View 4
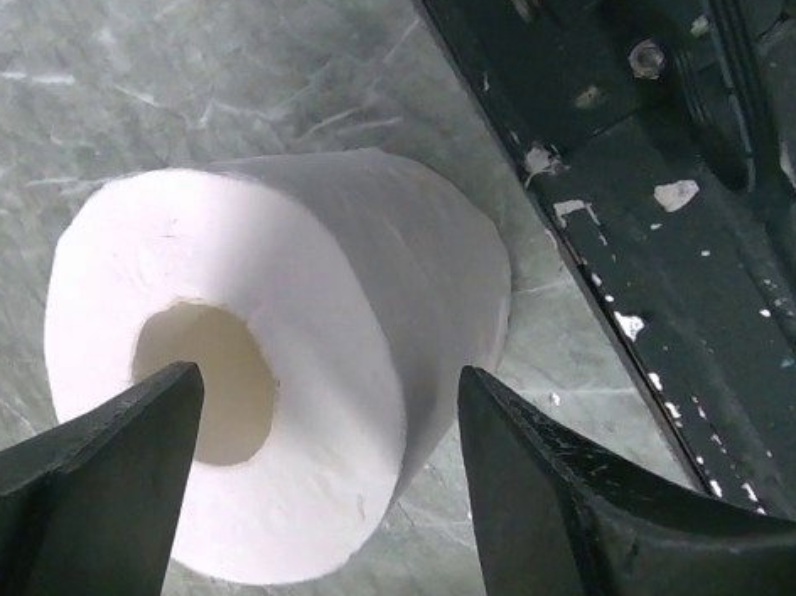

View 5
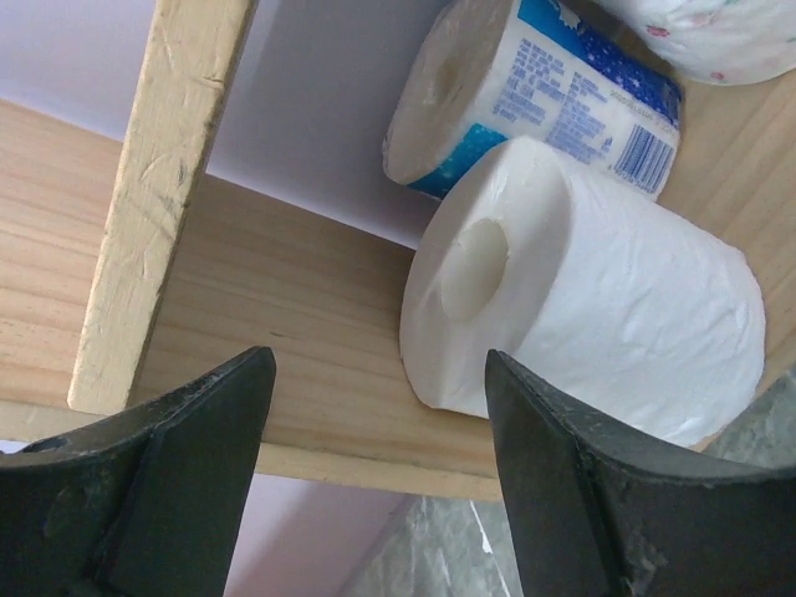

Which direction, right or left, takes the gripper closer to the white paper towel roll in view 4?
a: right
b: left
b
